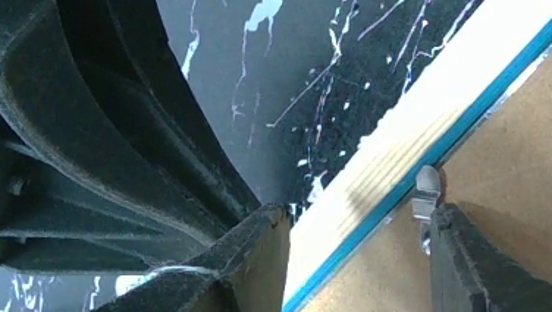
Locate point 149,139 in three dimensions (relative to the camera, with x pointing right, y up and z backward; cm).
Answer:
(-3.5, 0.5, -18.8)

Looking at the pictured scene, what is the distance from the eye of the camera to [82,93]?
0.514 ft

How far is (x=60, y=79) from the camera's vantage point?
0.148 metres

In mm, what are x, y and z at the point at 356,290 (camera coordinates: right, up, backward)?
(23, -38, -177)

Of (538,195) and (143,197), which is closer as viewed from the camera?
(538,195)

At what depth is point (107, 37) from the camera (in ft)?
0.547

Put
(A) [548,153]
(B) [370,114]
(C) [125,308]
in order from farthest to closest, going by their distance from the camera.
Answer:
(B) [370,114]
(A) [548,153]
(C) [125,308]

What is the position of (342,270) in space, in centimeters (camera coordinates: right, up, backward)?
(1.9, -3.2, -17.9)

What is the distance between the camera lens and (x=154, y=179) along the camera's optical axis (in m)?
0.180

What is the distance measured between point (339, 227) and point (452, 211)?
50mm

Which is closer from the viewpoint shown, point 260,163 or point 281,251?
point 281,251

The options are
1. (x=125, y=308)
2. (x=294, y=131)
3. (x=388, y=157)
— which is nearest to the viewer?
(x=125, y=308)

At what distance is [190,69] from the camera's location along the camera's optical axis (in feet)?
0.872

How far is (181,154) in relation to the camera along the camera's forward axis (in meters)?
0.189

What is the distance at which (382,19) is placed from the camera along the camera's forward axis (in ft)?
0.596

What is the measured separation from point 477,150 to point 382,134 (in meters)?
0.026

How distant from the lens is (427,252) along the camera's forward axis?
0.509 feet

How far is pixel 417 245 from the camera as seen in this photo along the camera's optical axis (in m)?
0.159

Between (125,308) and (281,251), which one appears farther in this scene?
(281,251)

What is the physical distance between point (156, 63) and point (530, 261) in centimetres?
11.0

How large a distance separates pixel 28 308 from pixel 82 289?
88 millimetres

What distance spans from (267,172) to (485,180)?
3.90 inches

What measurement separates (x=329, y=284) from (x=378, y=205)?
0.033 m
